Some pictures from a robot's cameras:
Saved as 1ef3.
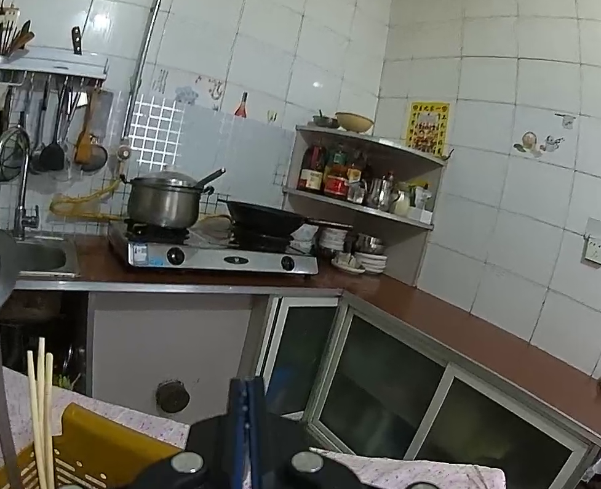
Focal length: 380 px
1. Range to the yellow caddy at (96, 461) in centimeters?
21
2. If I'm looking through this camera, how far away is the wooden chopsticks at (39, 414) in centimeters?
21
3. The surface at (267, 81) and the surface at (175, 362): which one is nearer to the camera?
surface at (175, 362)
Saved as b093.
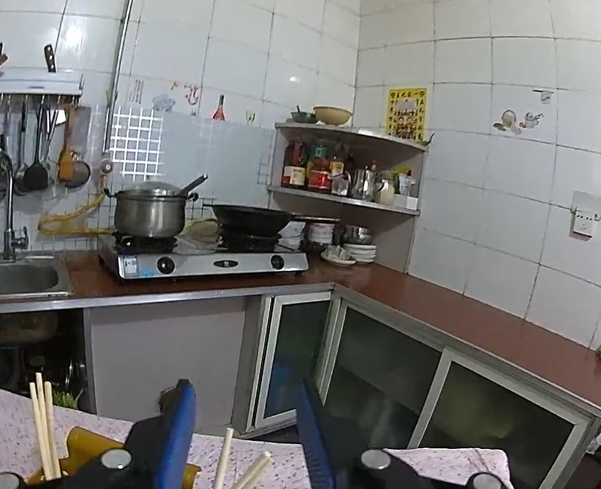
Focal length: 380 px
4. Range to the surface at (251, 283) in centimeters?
124
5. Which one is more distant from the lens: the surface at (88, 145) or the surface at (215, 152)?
surface at (215, 152)
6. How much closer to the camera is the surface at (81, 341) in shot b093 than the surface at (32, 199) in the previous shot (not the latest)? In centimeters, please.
21
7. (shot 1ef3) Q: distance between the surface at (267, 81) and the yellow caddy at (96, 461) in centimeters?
174
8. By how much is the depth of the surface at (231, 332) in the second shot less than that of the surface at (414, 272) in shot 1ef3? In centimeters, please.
57
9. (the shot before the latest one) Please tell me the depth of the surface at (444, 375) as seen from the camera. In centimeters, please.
106
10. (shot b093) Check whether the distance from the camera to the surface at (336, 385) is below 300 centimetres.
Yes.
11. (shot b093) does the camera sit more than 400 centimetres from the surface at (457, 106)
No.
